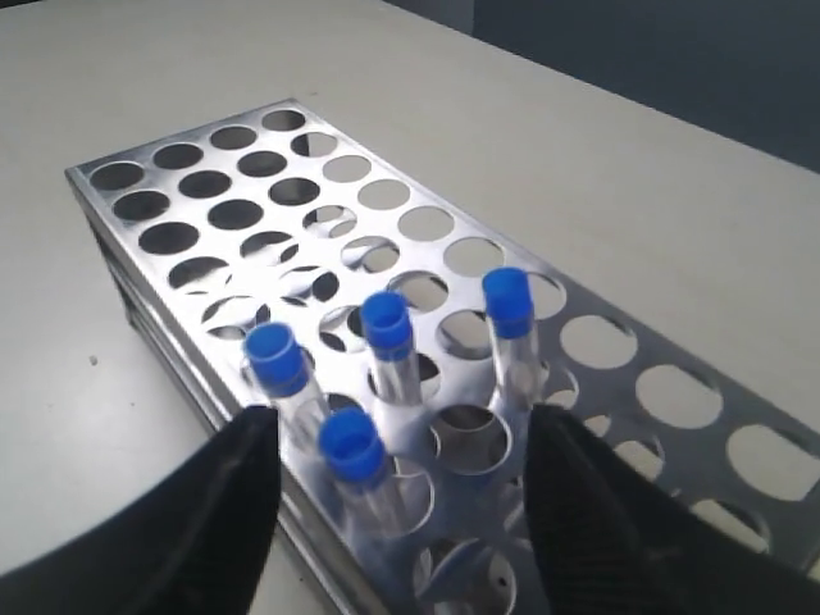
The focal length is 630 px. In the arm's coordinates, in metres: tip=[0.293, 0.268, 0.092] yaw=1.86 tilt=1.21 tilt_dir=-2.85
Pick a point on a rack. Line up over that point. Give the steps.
Rack: pixel (80, 178)
Going straight down, the gripper lands at: (406, 535)
Offset right in the image ~ -0.132 m
Offset up in the image ~ 0.153 m
Image right, in the arm's axes = (cos(yaw), sin(yaw)) = (cos(1.86), sin(1.86)) = (-0.285, 0.958)
Image up, in the arm's axes = (-sin(yaw), cos(yaw)) = (-0.958, -0.285)
Move = offset right * image right + offset up * image up = -0.132 * (-0.285, 0.958) + 0.153 * (-0.958, -0.285) = (-0.109, -0.170) m
New position = tip + move = (0.293, 0.268) + (-0.109, -0.170) = (0.184, 0.098) m
Distance to move = sqrt((-0.109)**2 + (-0.170)**2) = 0.202 m
Lined up already (within 0.02 m)? 0.202 >= 0.02, so no
